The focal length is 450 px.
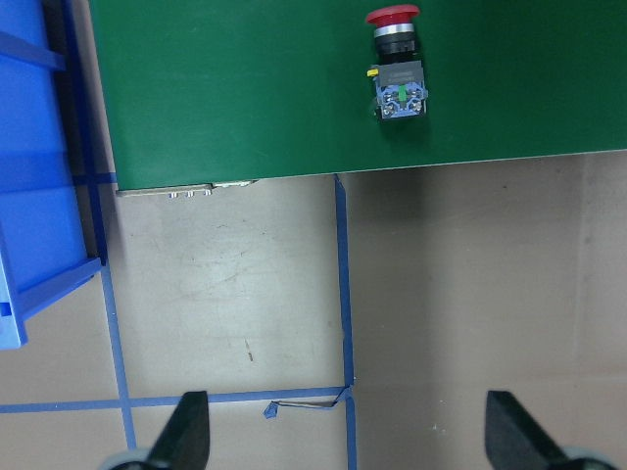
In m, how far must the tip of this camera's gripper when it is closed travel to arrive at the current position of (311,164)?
0.235

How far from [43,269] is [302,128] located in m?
0.241

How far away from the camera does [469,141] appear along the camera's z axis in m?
0.362

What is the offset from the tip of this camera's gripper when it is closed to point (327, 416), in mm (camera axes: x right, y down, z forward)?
(-1, 137, 325)

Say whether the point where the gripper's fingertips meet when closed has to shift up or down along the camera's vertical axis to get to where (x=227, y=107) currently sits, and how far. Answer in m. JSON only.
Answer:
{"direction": "up", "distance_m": 0.158}

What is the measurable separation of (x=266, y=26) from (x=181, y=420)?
1.001ft

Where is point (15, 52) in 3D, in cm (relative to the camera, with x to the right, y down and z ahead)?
(-22.8, -13.7, 34.0)

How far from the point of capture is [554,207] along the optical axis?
444mm

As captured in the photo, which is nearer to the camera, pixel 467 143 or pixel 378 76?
pixel 378 76

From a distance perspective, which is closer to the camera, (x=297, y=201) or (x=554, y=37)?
(x=554, y=37)

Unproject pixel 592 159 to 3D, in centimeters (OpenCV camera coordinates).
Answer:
(26.4, -7.2, 43.5)

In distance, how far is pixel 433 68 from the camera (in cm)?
35.2

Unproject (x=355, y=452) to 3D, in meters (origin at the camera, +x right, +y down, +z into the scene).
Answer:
(0.041, 0.239, 0.494)

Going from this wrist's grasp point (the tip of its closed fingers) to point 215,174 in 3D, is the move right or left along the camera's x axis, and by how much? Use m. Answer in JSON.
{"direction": "left", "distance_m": 0.095}

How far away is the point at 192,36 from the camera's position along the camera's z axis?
1.135 feet

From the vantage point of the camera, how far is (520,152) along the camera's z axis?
14.34 inches

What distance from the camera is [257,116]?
14.07 inches

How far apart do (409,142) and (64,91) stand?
31.9 cm

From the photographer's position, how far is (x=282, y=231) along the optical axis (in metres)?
0.446

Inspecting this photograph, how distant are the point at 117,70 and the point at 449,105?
26.0 cm

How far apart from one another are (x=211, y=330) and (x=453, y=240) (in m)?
0.261

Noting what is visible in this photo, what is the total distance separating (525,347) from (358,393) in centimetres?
18.1

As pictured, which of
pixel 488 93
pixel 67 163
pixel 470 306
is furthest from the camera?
pixel 470 306

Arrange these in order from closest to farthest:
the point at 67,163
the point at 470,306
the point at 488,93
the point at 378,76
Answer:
1. the point at 378,76
2. the point at 488,93
3. the point at 67,163
4. the point at 470,306

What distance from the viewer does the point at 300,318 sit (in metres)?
0.464

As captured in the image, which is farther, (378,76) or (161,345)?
(161,345)

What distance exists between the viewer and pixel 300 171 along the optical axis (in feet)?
1.198
